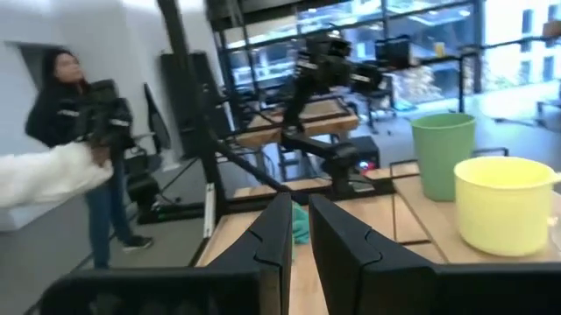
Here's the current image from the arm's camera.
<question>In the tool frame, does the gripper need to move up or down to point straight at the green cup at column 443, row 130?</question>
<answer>down</answer>
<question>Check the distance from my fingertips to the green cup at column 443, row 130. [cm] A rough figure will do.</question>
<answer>36 centimetres</answer>
